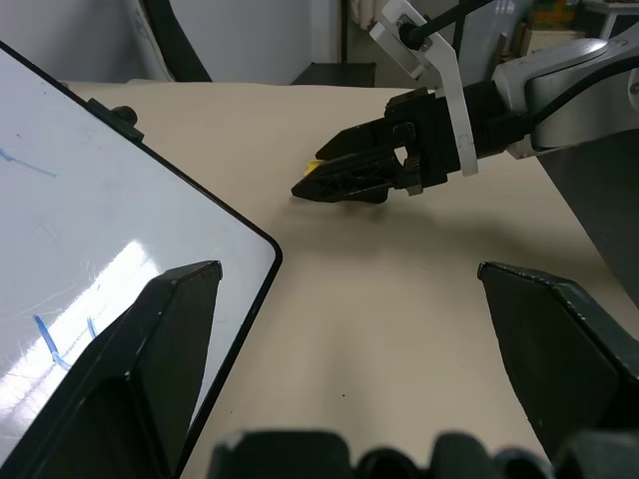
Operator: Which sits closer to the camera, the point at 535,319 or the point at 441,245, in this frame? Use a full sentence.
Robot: Between the point at 535,319 and the point at 441,245, the one closer to the camera is the point at 535,319.
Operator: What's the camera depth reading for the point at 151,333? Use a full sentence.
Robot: The z-distance from the camera to the point at 151,333 is 2.5 inches.
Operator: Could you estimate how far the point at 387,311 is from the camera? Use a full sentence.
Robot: Seen from the camera, the point at 387,311 lies at a depth of 9.1 inches.
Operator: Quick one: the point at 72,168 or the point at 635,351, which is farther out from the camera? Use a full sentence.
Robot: For the point at 635,351 versus the point at 72,168, the deeper object is the point at 72,168.
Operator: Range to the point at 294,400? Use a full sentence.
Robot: Relative to the camera, the point at 294,400 sits at a depth of 7.3 inches.
